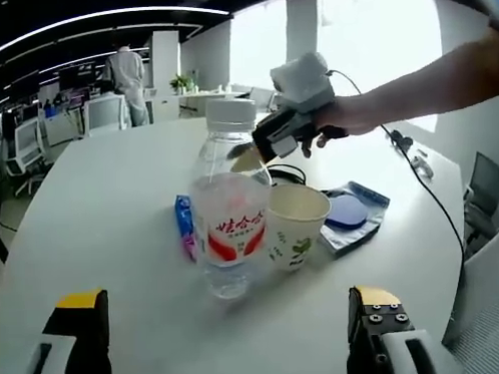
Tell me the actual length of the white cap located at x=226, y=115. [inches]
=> 1.2 in.
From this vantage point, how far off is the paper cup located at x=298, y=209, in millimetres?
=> 222 mm.
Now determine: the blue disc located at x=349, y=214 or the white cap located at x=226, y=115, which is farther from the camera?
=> The blue disc.
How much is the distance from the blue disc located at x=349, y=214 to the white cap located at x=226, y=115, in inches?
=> 11.0 in.
